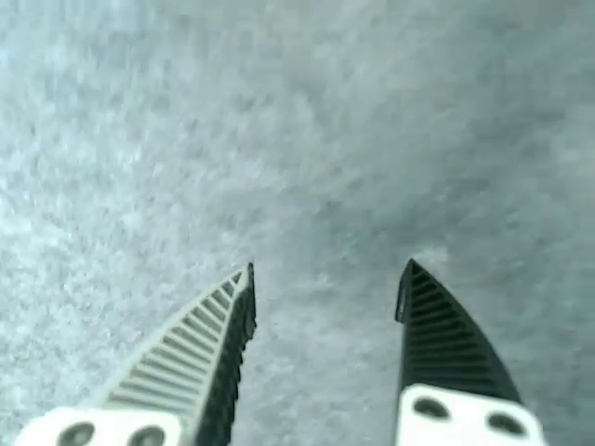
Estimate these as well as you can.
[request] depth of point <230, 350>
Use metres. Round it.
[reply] 0.10
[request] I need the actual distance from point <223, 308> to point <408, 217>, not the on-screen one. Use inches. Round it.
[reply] 4
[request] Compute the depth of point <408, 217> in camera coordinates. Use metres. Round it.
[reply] 0.17
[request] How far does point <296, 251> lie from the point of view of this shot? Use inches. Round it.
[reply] 7
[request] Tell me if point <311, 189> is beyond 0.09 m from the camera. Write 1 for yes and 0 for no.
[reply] 1
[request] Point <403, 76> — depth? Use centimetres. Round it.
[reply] 16
